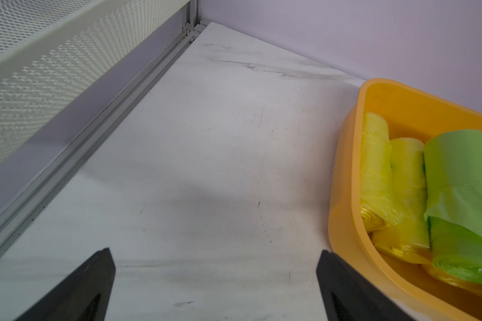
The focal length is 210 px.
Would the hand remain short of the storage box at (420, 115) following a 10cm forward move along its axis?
Yes
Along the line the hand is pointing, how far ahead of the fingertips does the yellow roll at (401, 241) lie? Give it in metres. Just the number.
0.071
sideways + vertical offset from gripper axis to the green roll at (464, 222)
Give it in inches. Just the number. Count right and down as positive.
(7.3, 1.2)
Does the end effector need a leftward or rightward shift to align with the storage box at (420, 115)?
right
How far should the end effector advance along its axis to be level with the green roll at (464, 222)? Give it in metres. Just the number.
0.054
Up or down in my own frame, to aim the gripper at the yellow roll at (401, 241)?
down
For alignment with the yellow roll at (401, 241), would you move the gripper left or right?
right
